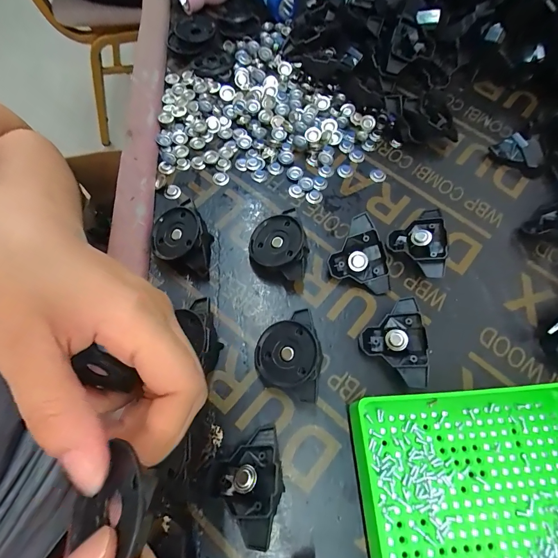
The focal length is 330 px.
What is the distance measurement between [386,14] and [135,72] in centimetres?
26.2

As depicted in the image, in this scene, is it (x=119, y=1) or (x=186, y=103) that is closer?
(x=186, y=103)

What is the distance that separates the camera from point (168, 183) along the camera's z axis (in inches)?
11.24

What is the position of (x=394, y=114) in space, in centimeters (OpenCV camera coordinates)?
(10.7, -15.3, 30.3)

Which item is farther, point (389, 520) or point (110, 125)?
point (110, 125)

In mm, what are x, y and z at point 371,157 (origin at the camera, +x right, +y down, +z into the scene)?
(86, -113, 302)

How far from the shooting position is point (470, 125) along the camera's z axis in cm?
31.9

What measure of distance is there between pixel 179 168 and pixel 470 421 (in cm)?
29.9

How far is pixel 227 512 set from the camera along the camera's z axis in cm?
19.5

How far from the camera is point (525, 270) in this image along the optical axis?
26.6cm

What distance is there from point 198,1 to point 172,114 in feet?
0.521

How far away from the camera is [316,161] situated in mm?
296

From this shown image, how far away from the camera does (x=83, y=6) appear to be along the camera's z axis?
81.1 cm

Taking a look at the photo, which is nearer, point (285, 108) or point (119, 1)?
point (285, 108)

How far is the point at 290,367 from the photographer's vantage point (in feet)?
0.697

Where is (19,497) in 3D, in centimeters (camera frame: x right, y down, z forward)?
(-19.3, 16.3, 24.2)

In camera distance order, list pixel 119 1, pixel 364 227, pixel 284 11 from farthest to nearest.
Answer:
pixel 119 1 → pixel 284 11 → pixel 364 227

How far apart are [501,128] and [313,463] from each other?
34.6 centimetres

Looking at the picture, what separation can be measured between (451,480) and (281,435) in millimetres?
105

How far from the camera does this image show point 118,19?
31.42 inches

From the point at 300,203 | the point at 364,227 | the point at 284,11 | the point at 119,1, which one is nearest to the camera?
the point at 364,227

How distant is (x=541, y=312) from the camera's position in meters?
0.249

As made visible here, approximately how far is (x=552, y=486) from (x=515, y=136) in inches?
10.98
